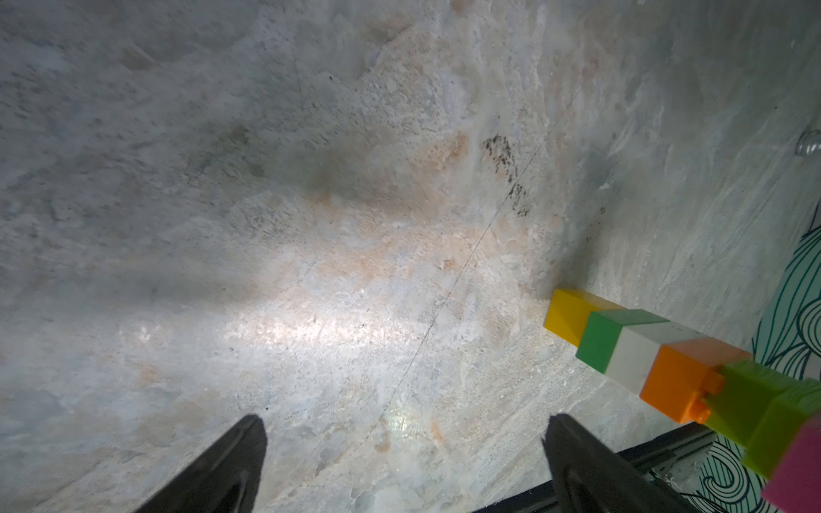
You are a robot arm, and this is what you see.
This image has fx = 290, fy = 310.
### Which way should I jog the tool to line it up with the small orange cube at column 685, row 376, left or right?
right

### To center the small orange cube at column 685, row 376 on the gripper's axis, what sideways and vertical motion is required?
right by 5.6 in; down by 1.0 in

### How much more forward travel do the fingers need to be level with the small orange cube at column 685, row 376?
1.7 in

